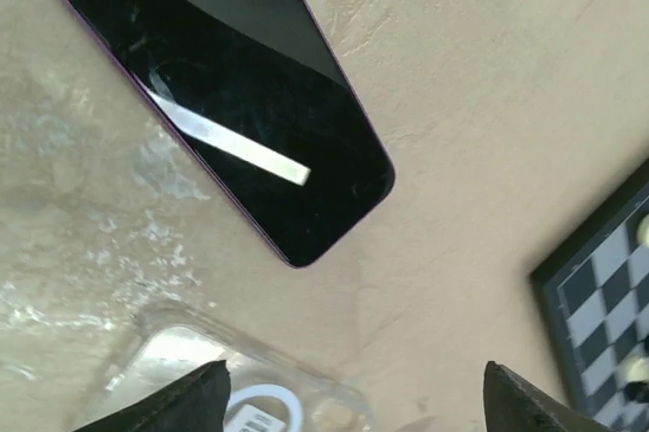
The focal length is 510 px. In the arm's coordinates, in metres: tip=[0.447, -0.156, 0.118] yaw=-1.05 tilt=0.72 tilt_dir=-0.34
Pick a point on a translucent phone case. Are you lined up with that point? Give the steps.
Translucent phone case: pixel (296, 414)
Going straight down, the gripper lands at: (232, 265)
Error right in the picture ≈ 0.025 m
Error up in the picture ≈ -0.089 m
Picture right, in the arm's axes = (cos(yaw), sin(yaw)) = (cos(-1.05), sin(-1.05)) = (0.498, -0.867)
Picture up, in the arm's axes = (-sin(yaw), cos(yaw)) = (0.867, 0.498)
Move = error right × picture right + error up × picture up = 0.025 × (0.498, -0.867) + (-0.089) × (0.867, 0.498) = (-0.065, -0.066) m
New position = tip + move = (0.447, -0.156) + (-0.065, -0.066) = (0.382, -0.222) m
Length of the move = √((-0.065)² + (-0.066)²) = 0.093 m
Lined up (within 0.02 m)? 0.093 ≥ 0.02, so no
